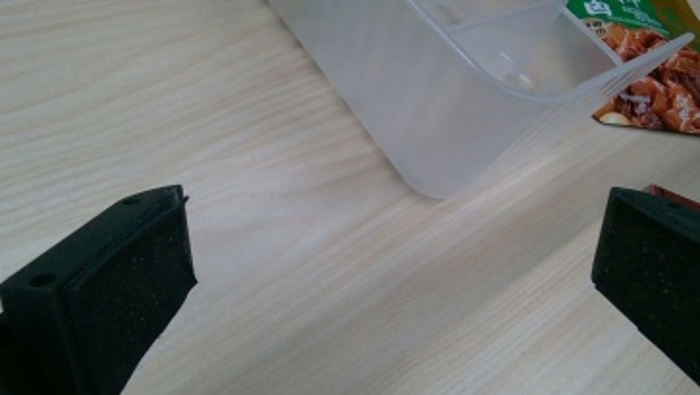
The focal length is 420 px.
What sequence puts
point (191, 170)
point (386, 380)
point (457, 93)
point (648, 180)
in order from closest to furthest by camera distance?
point (457, 93) → point (386, 380) → point (191, 170) → point (648, 180)

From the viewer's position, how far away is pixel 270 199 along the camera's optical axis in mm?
203

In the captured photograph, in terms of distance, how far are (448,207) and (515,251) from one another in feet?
0.136

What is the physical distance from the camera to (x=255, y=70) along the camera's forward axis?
24.2 cm

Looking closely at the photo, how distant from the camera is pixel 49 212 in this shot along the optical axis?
18.1 centimetres

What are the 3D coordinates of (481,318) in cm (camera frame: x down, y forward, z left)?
(5.7, 19.3, -6.1)

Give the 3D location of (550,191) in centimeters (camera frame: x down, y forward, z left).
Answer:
(-0.3, 23.9, -11.6)

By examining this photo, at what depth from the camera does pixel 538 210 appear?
0.755ft

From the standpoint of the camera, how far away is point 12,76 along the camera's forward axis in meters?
0.211

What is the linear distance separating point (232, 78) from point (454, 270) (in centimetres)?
15.9

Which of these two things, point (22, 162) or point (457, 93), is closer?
point (457, 93)

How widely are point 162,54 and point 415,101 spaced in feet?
0.490

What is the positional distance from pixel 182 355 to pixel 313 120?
0.132 m

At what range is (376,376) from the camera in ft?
0.564

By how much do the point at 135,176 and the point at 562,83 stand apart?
9.82 inches

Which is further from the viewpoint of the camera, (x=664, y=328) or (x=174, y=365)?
(x=174, y=365)

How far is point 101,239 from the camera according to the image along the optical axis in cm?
6.8

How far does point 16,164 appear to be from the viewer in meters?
0.189

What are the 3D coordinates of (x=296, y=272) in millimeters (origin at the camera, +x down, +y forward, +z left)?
(34, 188, 24)

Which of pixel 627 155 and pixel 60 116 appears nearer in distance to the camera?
pixel 60 116

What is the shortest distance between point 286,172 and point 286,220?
27mm

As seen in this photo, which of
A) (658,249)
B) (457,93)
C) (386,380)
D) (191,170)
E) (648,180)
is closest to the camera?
(658,249)

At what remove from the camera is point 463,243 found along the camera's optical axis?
21.1 centimetres
